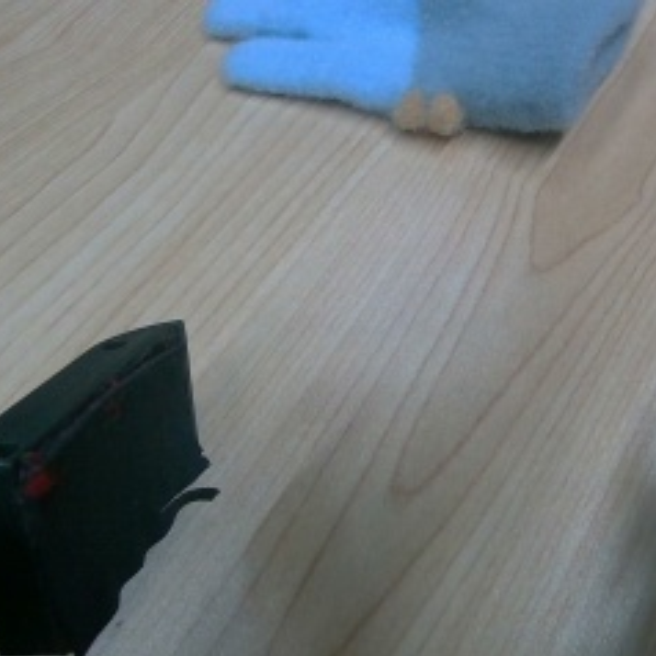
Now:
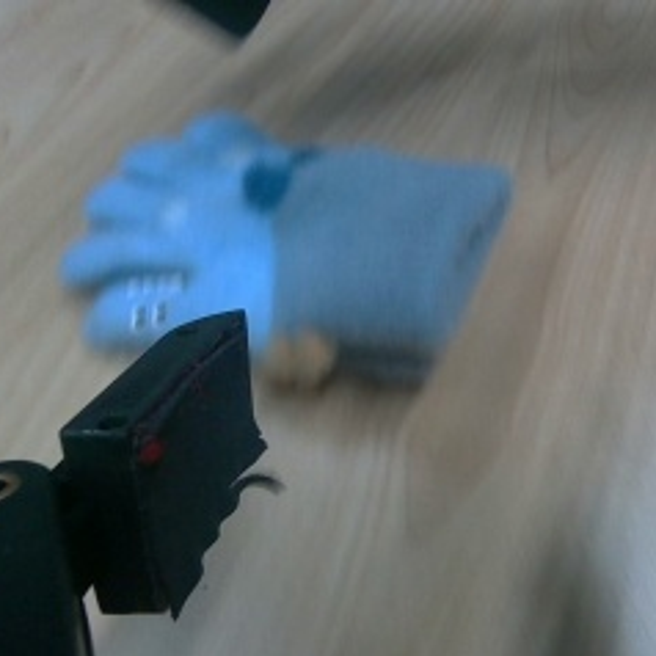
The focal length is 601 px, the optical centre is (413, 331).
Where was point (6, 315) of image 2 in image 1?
[149, 50]
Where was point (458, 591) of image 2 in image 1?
[578, 313]
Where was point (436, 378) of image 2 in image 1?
[571, 143]
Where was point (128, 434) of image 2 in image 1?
on the gripper
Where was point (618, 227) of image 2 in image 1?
out of view
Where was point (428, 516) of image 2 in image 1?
[553, 251]
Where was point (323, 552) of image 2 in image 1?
[446, 267]
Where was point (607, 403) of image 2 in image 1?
out of view
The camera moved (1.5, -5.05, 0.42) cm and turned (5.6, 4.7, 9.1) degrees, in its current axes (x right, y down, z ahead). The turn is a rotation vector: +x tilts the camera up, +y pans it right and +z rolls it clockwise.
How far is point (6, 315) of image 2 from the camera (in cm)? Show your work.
In image 1: (149, 50)
Lens distortion: small
With the camera's turn undone = (149, 50) rotated by (-5.6, -4.7, -9.1) degrees = (62, 157)
Disparity in y = 157 - 315 = -158 px
Pixels from centre = 157 - 331 = -174 px
Depth = (focal length * move down - pixels from centre * move ahead) / disparity = (601 * (-5.05) - (-174) * 0.42) / (-158) = (-3035.05 - (-73.08)) / (-158) = -2961.97 / (-158) = 18.7 cm
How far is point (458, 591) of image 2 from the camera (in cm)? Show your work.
In image 1: (578, 313)
Lens distortion: small
With the camera's turn undone = (578, 313) rotated by (-5.6, -4.7, -9.1) degrees = (526, 350)
Disparity in y = 350 - 591 = -241 px
Pixels from centre = 350 - 331 = 19 px
Depth = (focal length * move down - pixels from centre * move ahead) / disparity = (601 * (-5.05) - 19 * 0.42) / (-241) = (-3035.05 - 7.98) / (-241) = -3043.03 / (-241) = 12.6 cm
